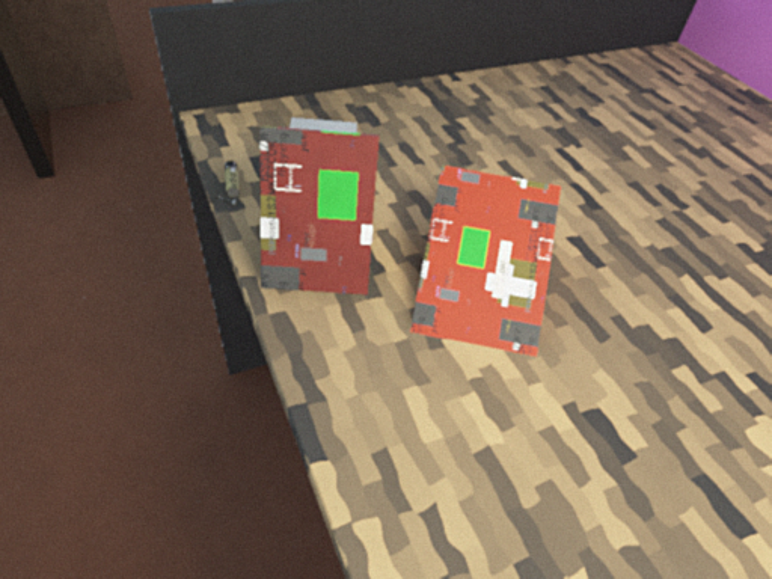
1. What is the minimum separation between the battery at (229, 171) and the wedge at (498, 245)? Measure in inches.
11
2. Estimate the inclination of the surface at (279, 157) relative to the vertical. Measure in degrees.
24
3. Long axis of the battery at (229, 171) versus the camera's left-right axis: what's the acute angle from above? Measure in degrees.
77
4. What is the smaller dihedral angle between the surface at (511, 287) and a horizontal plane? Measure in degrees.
31
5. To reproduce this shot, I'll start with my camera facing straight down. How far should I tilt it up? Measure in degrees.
42
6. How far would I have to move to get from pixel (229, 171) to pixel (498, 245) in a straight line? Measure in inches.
16
